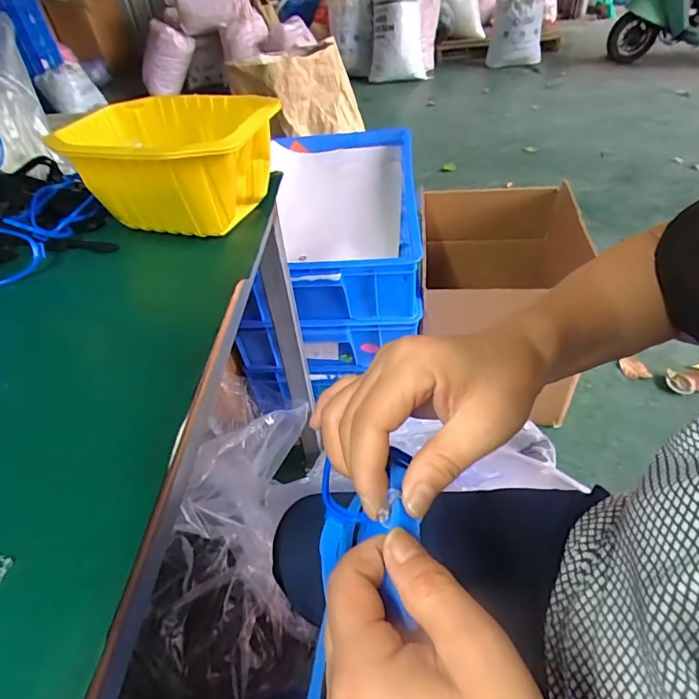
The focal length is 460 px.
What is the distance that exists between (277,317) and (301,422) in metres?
0.236

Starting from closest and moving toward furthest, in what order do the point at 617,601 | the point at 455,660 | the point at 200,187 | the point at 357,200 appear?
the point at 455,660
the point at 617,601
the point at 200,187
the point at 357,200

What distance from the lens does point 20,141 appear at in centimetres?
73.0

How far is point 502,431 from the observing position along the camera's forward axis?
208 mm

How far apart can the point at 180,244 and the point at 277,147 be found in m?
0.906

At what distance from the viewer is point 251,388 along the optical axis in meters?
1.052

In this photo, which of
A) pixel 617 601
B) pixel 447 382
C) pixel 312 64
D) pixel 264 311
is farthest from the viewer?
pixel 312 64

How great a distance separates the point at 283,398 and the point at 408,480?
87.0 cm

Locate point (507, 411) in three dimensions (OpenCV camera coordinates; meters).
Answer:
(0.071, 0.028, 0.210)

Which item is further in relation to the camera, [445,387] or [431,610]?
[445,387]

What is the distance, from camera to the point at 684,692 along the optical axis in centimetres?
21.7

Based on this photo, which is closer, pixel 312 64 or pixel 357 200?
pixel 357 200

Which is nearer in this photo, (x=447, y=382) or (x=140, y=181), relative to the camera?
(x=447, y=382)

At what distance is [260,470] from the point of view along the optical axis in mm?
975

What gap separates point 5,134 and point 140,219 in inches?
14.31

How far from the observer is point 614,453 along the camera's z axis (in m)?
1.090

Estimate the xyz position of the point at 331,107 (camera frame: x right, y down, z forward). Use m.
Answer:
(-0.069, -0.902, 1.731)

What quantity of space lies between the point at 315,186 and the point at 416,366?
3.780ft

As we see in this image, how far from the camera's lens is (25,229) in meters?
0.524

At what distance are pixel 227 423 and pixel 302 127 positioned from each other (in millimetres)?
1197

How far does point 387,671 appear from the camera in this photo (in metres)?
0.151

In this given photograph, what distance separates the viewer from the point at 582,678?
0.277 m

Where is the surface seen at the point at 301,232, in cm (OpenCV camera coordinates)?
(-13.7, -33.1, 131.4)
